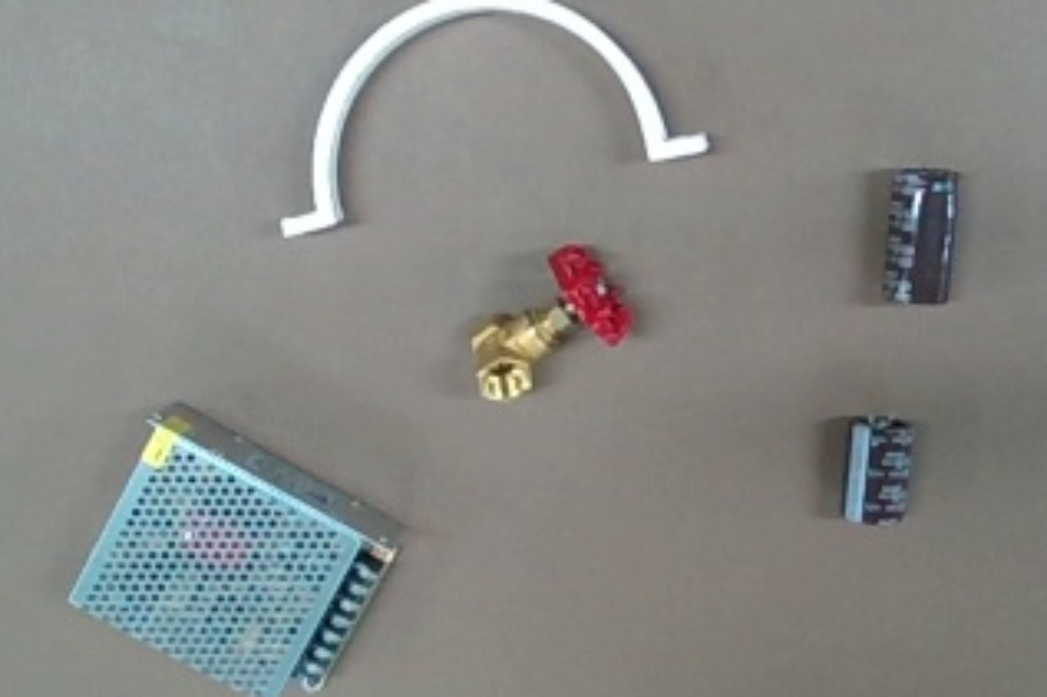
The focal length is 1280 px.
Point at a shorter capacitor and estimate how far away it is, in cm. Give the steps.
Pixel: (880, 440)
Opposite edges: (874, 525), (883, 416)
Span in pixels = sqrt((883 - 874)^2 + (525 - 416)^2) = 109 px
True span: about 5.1 cm
Depth = focal length * true span / span in pixels = 1280 * 5.1 / 109 = 59.9 cm
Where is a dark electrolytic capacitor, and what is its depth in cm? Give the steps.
Pixel: (926, 193)
Opposite edges: (916, 303), (925, 168)
Span in pixels = sqrt((925 - 916)^2 + (303 - 168)^2) = 135 px
True span: about 6.1 cm
Depth = focal length * true span / span in pixels = 1280 * 6.1 / 135 = 57.8 cm
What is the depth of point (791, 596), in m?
0.63
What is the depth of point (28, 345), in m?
0.62
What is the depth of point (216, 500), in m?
0.60
